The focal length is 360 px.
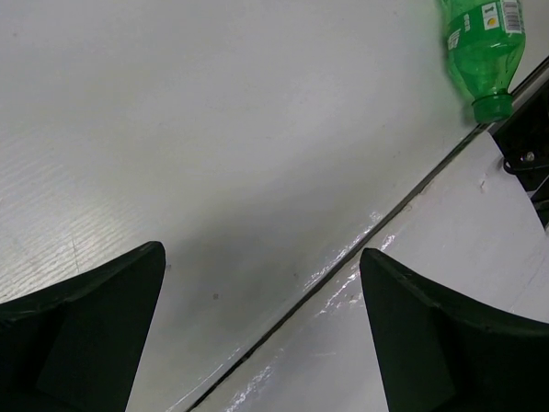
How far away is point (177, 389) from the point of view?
23.5 cm

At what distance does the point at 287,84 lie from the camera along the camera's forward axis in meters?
0.293

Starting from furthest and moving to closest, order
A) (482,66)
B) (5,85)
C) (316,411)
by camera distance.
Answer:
(482,66), (316,411), (5,85)

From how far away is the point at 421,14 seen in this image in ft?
1.165

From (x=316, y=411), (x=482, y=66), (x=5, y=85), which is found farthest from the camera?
(x=482, y=66)

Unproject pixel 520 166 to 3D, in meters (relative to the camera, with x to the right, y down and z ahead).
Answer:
(0.242, -0.039, 0.353)

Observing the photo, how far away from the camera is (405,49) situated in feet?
1.120

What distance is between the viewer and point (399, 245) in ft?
1.003

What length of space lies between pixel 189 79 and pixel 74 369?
0.738 ft

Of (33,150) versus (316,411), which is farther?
(316,411)

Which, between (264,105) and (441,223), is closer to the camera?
(264,105)

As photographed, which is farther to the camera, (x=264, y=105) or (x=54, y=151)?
(x=264, y=105)

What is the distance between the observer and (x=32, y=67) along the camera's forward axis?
0.233 meters

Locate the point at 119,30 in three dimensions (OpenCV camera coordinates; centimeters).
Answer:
(-10.9, -12.3, 25.4)

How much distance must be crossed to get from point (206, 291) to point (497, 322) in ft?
0.669

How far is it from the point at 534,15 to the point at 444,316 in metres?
0.493

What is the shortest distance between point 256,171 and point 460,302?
0.202 m

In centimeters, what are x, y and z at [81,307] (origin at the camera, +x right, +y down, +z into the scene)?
(-4.8, 2.5, 8.8)

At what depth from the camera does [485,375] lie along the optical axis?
60mm

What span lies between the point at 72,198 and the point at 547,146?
17.34 inches

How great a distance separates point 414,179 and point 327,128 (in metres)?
0.093

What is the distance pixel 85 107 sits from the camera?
0.240 meters

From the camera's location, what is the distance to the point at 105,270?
108mm
